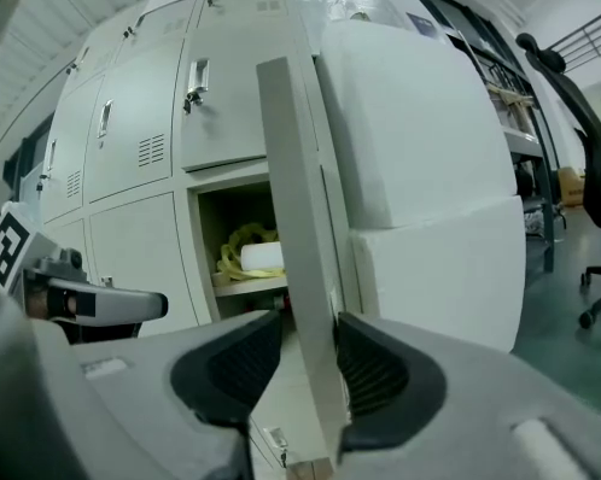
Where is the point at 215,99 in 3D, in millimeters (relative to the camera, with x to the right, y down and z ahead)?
(-176, -277, 287)

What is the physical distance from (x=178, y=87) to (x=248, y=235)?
0.461m

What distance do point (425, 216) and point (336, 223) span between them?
0.549 ft

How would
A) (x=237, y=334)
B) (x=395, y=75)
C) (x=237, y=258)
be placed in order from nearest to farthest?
(x=237, y=334) < (x=395, y=75) < (x=237, y=258)

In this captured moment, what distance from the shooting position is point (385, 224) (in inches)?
11.92

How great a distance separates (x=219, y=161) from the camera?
0.299m

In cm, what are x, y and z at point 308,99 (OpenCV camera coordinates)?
(1.4, -29.0, 31.3)

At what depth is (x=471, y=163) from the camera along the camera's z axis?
29.6cm

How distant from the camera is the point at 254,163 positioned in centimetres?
31.7

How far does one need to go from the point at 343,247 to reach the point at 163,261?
1.155ft

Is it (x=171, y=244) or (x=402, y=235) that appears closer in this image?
(x=402, y=235)

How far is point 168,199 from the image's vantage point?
0.309 meters

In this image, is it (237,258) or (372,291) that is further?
(237,258)

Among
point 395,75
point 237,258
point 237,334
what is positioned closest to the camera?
point 237,334

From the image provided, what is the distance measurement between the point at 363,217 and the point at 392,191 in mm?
88

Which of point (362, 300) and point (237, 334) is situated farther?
point (362, 300)

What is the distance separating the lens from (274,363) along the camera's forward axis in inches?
3.76

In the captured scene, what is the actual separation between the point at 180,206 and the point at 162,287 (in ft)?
0.548

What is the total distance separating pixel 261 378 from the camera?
0.264 feet

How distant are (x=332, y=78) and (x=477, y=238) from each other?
47.0 cm

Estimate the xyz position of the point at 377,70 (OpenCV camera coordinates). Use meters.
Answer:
(0.154, -0.342, 0.262)

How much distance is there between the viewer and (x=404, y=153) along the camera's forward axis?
0.280 meters

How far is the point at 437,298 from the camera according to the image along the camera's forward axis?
0.921 ft
